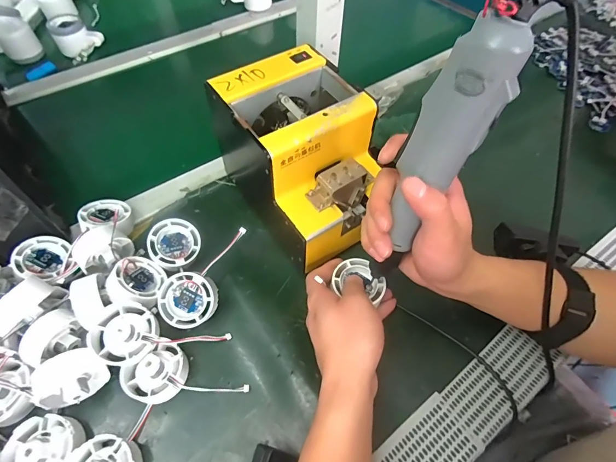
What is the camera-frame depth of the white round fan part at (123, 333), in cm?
32.3
